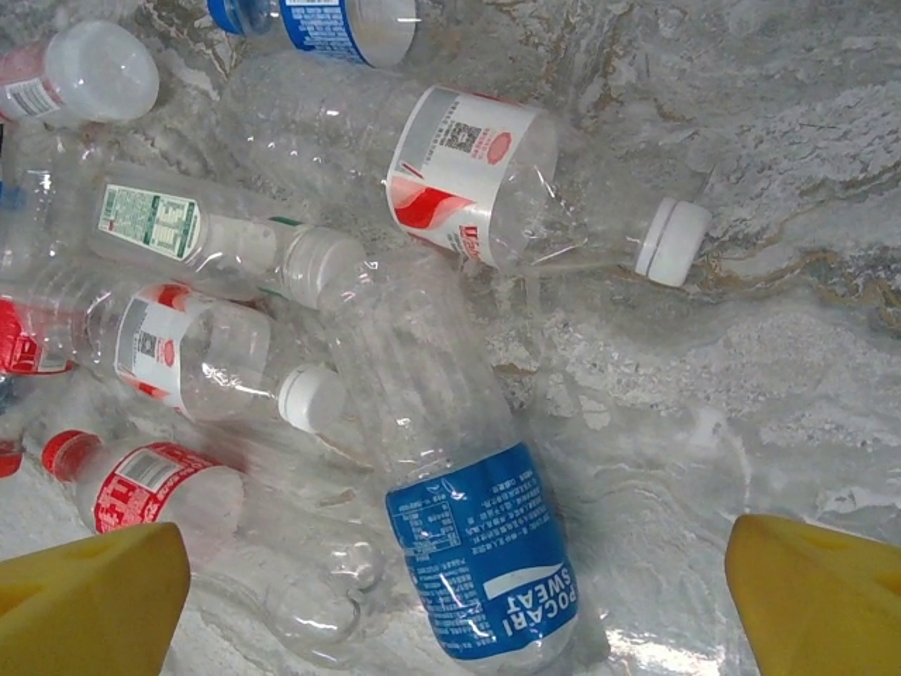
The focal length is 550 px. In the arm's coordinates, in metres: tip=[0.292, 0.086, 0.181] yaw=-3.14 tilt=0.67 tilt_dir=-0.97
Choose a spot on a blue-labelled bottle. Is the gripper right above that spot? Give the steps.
Blue-labelled bottle: pixel (486, 564)
Where the gripper would land: (609, 449)
Gap right in the image ≈ -0.037 m
Gap up in the image ≈ -0.037 m
Image right, in the arm's axes = (cos(yaw), sin(yaw)) = (cos(-3.14), sin(-3.14)) = (-1.000, -0.002)
Image up, in the arm's axes = (-sin(yaw), cos(yaw)) = (0.002, -1.000)
Move = gap right * image right + gap up * image up = -0.037 * (-1.000, -0.002) + (-0.037) * (0.002, -1.000) = (0.037, 0.037) m
New position = tip + move = (0.292, 0.086) + (0.037, 0.037) = (0.329, 0.123) m
Length of the move = sqrt(0.037^2 + 0.037^2) = 0.052 m
Lined up (within 0.02 m)? 0.052 >= 0.02, so no
